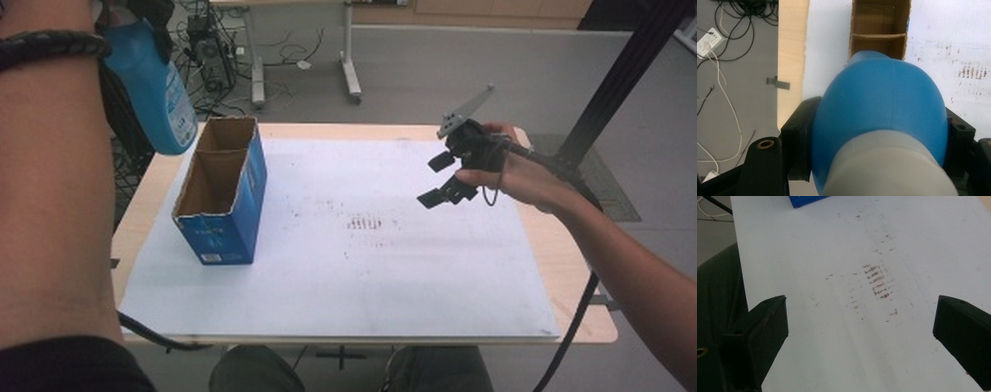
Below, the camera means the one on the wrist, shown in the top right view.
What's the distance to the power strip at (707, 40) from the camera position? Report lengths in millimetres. 1166 millimetres.
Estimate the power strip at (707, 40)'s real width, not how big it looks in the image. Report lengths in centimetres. 10.7 centimetres.
